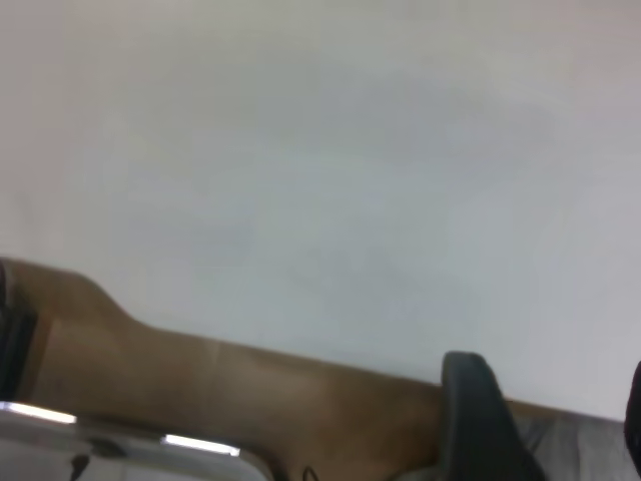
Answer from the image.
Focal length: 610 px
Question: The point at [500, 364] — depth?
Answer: 38.8 cm

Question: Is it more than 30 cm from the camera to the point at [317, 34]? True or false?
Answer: true

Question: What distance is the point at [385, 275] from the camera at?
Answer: 39.6 cm

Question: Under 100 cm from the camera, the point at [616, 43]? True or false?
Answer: true

